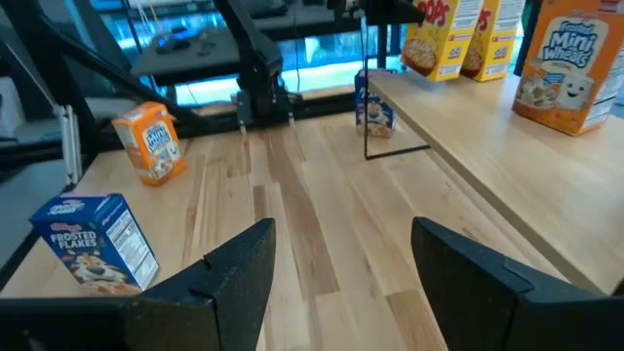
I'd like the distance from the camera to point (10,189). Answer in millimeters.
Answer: 577 mm
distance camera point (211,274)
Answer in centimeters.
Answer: 6.7 cm
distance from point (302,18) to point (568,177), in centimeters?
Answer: 95.9 cm
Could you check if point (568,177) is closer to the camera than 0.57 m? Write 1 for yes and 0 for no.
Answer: 1
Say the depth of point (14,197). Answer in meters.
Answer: 0.555 m
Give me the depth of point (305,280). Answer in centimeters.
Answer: 37.1 cm
